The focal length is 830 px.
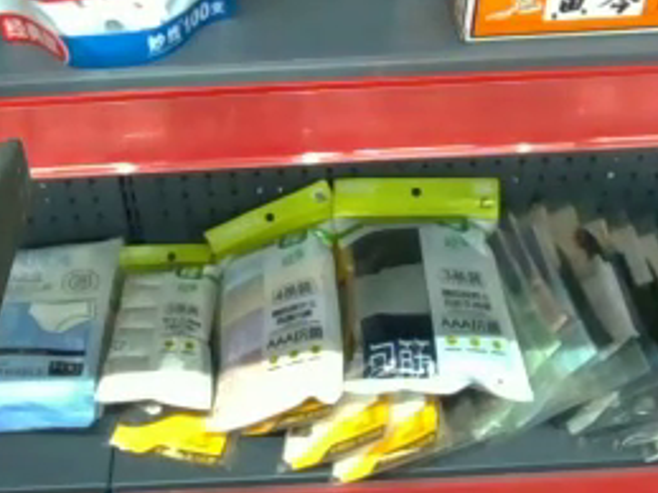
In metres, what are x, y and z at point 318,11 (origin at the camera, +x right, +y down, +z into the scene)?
(-0.006, -0.123, 0.430)

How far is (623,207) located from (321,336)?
0.400 metres

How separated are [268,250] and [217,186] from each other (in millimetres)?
91

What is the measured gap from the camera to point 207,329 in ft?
2.591

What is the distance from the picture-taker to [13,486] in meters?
0.705

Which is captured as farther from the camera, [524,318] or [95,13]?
[524,318]

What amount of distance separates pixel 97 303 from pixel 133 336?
53 millimetres

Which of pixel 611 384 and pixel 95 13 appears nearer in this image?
pixel 95 13

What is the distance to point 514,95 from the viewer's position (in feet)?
1.331

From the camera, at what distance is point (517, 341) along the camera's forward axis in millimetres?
757

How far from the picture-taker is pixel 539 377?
76.9 centimetres

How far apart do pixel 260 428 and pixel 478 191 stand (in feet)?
1.030

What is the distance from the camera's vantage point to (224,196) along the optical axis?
84.9 cm

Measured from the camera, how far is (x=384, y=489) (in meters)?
0.740

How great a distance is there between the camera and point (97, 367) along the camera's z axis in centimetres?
73.9

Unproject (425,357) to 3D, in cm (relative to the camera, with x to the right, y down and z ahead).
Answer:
(7.7, 8.9, 69.6)

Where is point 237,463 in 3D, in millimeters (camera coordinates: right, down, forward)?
(-81, 187, 731)

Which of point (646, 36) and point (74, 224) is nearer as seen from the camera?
point (646, 36)

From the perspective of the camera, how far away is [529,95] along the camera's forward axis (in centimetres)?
40.7

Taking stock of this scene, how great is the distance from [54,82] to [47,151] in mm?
33

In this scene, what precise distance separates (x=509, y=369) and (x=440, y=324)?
0.217 ft
